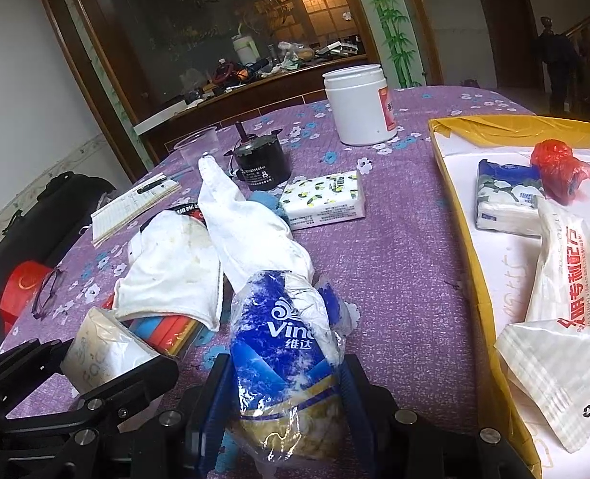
Which has the lower depth value, point (428,391) or point (281,152)?
point (428,391)

How far away from the viewer does point (335,369) sit?
approx. 10.2 cm

checking depth order, point (232,214) or point (403,441) nearer the camera?
point (403,441)

I need to know which is nearer the camera, point (159,419) or point (487,262).
point (159,419)

If you measured straight from point (403,441) to point (281,152) with a ruler, what would you get?
approx. 33.2 cm

